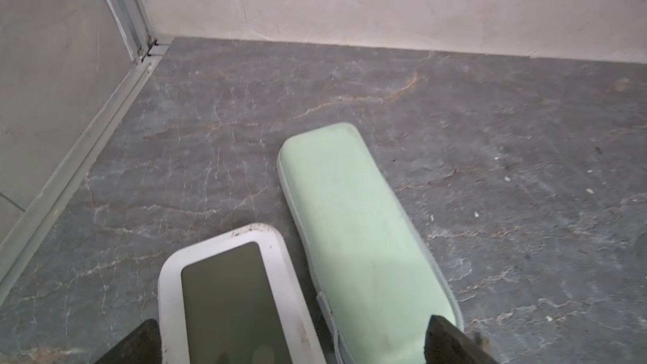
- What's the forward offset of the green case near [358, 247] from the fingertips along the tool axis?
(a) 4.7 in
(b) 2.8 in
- b
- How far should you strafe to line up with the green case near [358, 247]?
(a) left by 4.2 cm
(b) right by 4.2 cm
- b
